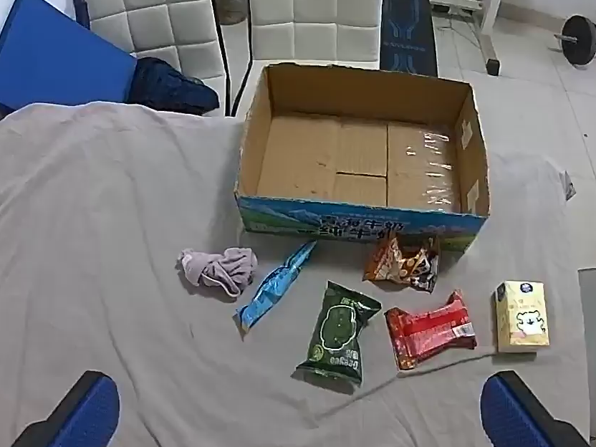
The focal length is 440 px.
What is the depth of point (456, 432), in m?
0.495
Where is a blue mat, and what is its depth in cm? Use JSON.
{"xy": [53, 56], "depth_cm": 85.7}
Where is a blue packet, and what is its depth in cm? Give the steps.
Pixel: (276, 285)
Edges: (238, 327), (313, 241)
Size in pixels = √((313 - 238)² + (327 - 241)²) = 114 px
Physical size ≈ 15.3 cm
Distance = focal length × physical size / size in pixels = 440 × 15.3 / 114 = 59.1 cm
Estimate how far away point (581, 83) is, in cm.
186.0
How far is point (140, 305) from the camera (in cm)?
58.4
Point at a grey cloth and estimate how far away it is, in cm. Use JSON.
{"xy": [96, 274], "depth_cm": 60.7}
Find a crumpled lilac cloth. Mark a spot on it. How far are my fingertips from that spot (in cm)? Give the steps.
Where the fingertips would meet: at (298, 357), depth ≈ 13.1 cm
Crumpled lilac cloth: at (219, 268), depth ≈ 57.1 cm
Forward = object depth - fingertip depth = 57.1 - 13.1 = 44.0 cm
Right of the fingertips ≈ -10.4 cm
Down from the fingertips ≈ 0.0 cm
Total distance = √(forward² + right² + down²) = √(44.0² + (-10.4)² + 0.0²) = 45.2 cm
